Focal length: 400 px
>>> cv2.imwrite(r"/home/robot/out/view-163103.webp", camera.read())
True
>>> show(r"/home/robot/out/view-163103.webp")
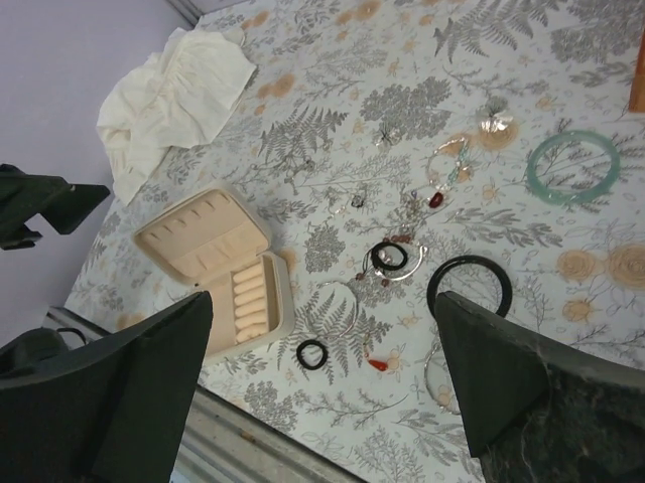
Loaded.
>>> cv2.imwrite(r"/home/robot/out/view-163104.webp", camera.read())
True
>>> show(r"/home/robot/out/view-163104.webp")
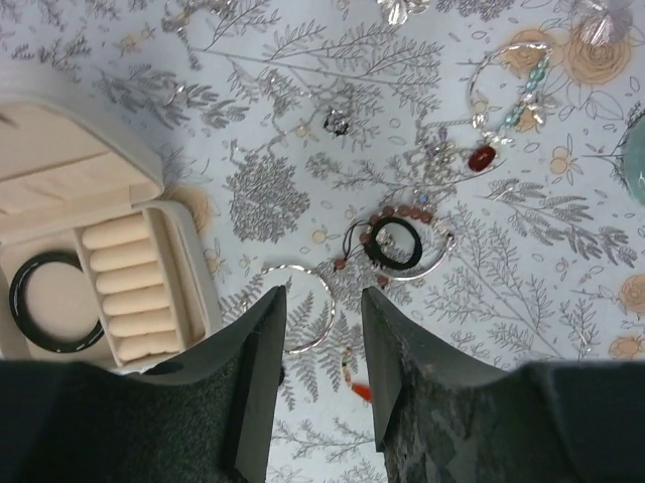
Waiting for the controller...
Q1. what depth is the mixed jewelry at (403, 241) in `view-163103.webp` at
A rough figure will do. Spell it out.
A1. forty-two centimetres

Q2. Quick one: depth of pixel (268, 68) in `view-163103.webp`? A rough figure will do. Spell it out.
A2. sixty-eight centimetres

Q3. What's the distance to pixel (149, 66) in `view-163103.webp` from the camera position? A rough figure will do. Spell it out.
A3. eighty-one centimetres

